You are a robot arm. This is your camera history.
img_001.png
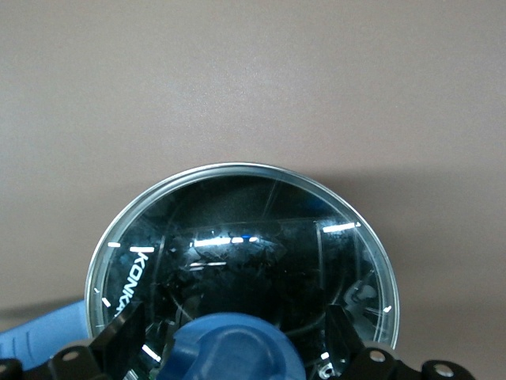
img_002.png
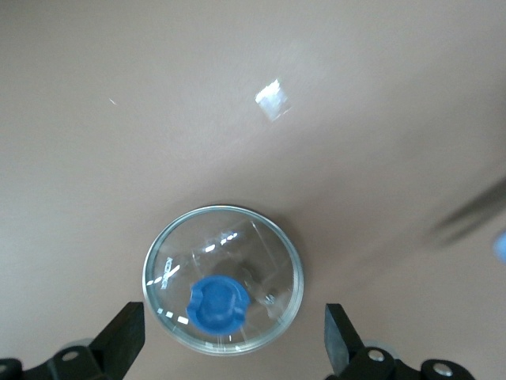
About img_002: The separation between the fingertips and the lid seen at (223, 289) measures 11.5 centimetres.
